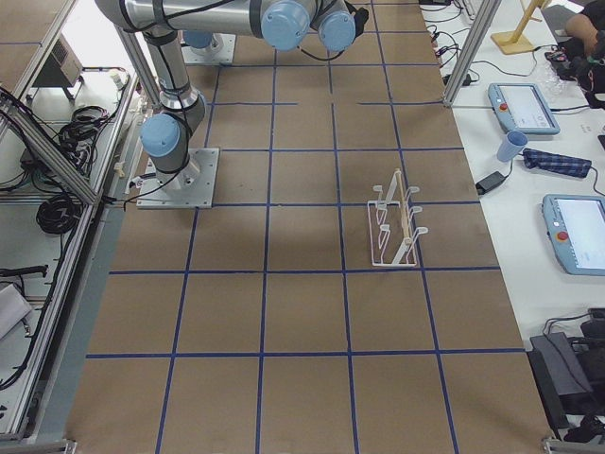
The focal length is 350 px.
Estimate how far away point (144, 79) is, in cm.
127.1
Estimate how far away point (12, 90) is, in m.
1.431
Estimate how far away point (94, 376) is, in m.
0.920
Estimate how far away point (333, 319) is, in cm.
99.1
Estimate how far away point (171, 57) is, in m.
0.929
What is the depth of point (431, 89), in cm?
145.7
